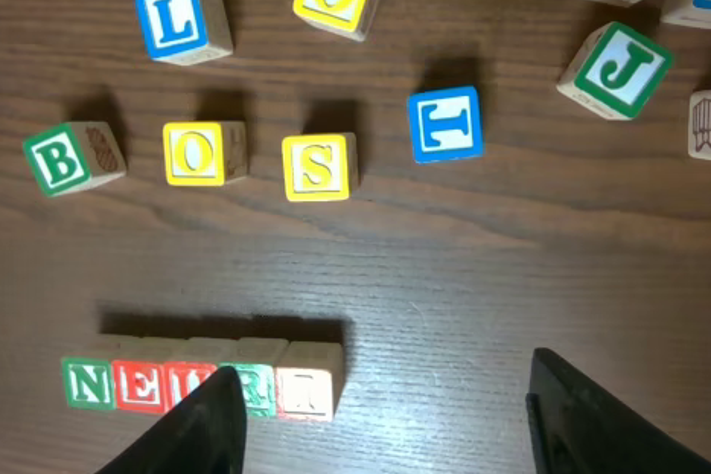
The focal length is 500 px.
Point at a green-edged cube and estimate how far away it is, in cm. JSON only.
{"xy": [73, 153], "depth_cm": 24.2}
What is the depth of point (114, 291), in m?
0.289
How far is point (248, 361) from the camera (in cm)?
25.5
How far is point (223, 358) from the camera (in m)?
0.260
